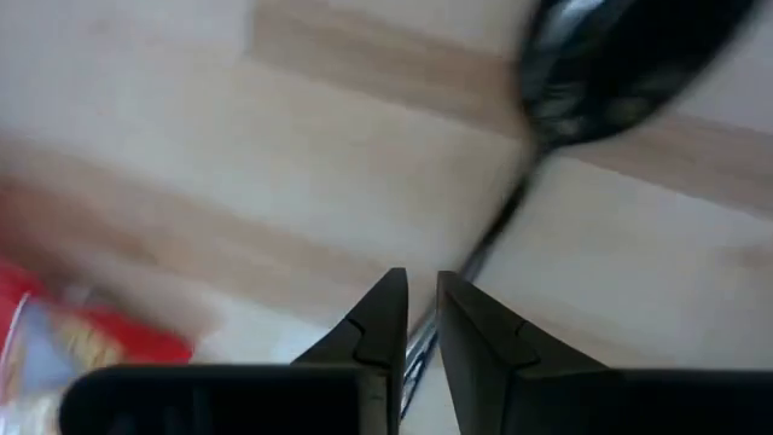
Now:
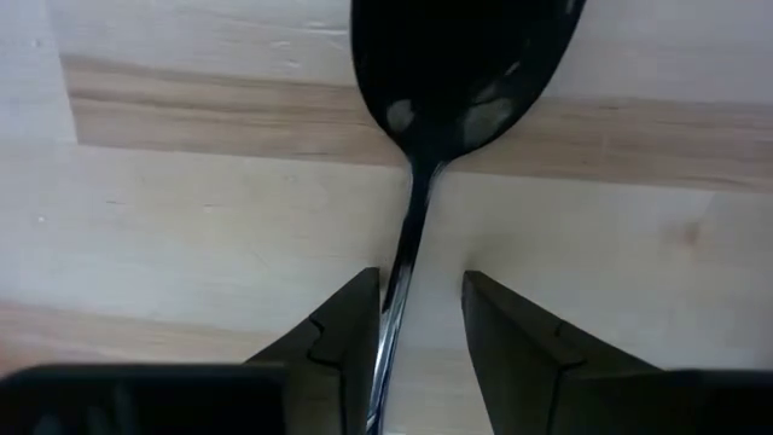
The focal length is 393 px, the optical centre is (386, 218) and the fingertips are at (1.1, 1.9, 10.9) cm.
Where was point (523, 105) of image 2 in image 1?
[650, 109]
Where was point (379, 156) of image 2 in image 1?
[504, 126]
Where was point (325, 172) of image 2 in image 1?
[454, 130]
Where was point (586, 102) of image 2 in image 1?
[699, 122]
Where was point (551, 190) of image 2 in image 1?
[641, 191]
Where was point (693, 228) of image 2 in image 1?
[750, 253]
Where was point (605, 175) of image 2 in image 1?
[692, 190]
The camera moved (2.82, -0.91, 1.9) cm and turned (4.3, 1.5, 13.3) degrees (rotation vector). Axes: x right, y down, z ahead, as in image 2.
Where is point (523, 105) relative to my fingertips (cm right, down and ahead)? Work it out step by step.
Same point in image 1: (650, 109)
Lens distortion: small
Corrected for the turn = (650, 109) rotated by (-4.3, -1.5, -13.3) degrees = (602, 87)
Shift in x = 602 - 523 = 79 px
Pixels from centre = 602 - 386 = 216 px
Depth = (focal length × move right - pixels from centre × move ahead) / shift = (393 × 2.82 - 216 × 1.9) / 79 = (1108.26 - 410.4) / 79 = 697.86 / 79 = 8.8 cm
Right of the camera = (x - centre x) × depth / focal length = (523 - 386) × 8.8 / 393 = 3.1 cm
Down from the camera = (y - centre y) × depth / focal length = (105 - 218) × 8.8 / 393 = -2.5 cm
Offset = (right, down, depth) - fingertips = (3.1, -2.5, 8.8) - (1.1, 1.9, 10.9) = (2.0, -4.4, -2.1) cm
Between the fingers? no
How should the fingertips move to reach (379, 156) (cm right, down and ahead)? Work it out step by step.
Same point in image 1: (504, 126)
Lens distortion: small
Corrected for the turn = (504, 126) rotated by (-4.3, -1.5, -13.3) degrees = (471, 134)
Shift in x = 471 - 379 = 92 px
Pixels from centre = 471 - 386 = 85 px
Depth = (focal length × move right - pixels from centre × move ahead) / shift = (393 × 2.82 - 85 × 1.9) / 92 = (1108.26 - 161.5) / 92 = 946.76 / 92 = 10.3 cm
Right of the camera = (x - centre x) × depth / focal length = (379 - 386) × 10.3 / 393 = -0.2 cm
Down from the camera = (y - centre y) × depth / focal length = (156 - 218) × 10.3 / 393 = -1.6 cm
Offset = (right, down, depth) - fingertips = (-0.2, -1.6, 10.3) - (1.1, 1.9, 10.9) = (-1.3, -3.5, -0.6) cm
Between the fingers? no
